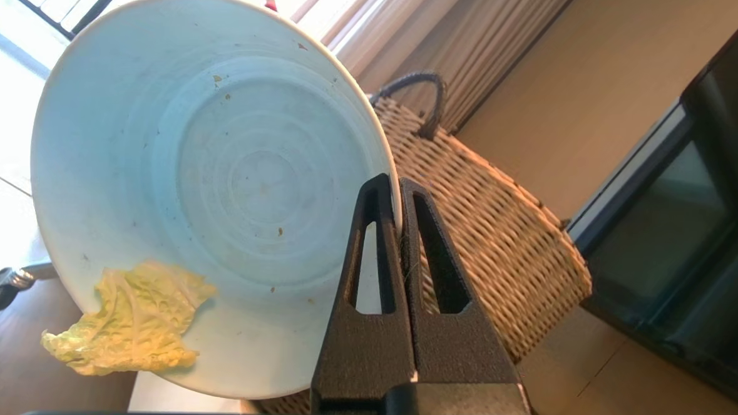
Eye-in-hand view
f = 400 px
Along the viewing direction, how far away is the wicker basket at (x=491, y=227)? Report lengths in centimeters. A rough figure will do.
47
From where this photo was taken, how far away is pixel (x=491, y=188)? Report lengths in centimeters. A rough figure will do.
46
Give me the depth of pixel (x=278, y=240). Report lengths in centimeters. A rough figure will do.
18
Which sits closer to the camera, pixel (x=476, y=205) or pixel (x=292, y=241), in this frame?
pixel (x=292, y=241)
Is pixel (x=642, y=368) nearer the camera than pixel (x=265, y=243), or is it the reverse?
pixel (x=265, y=243)
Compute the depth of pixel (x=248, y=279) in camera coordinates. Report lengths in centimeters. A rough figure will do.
19
